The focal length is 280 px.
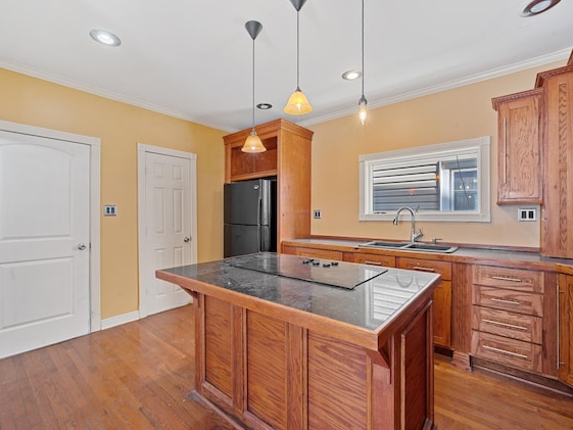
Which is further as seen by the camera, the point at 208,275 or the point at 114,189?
the point at 114,189

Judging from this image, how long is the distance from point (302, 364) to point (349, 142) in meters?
2.98

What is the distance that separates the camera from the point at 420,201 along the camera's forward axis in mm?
3214

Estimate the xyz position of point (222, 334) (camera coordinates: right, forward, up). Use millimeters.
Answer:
(-399, 1688, -737)

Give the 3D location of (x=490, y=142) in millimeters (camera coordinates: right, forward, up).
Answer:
(1968, 2699, 699)

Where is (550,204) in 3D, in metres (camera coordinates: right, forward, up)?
(2.06, 2.20, 0.08)

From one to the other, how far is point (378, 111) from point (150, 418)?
11.9 feet

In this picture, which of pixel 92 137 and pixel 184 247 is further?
pixel 184 247

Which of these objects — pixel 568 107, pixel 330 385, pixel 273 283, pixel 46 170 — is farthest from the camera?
pixel 46 170

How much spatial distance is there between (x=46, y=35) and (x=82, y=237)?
6.05 ft

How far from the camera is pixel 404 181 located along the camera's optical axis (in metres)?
3.32

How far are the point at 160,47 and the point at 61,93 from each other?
136cm

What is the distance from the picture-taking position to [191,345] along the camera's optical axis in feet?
8.70

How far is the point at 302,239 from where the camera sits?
379 centimetres

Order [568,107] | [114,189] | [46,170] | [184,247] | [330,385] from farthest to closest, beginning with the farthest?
1. [184,247]
2. [114,189]
3. [46,170]
4. [568,107]
5. [330,385]

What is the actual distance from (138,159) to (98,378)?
7.59 ft

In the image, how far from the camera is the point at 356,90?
3.10 m

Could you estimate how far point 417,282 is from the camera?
4.84ft

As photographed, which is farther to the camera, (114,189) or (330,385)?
(114,189)

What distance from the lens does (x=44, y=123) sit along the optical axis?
2650 mm

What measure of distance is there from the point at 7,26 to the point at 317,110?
118 inches

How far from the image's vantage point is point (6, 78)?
244 centimetres

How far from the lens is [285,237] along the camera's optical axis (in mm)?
3636
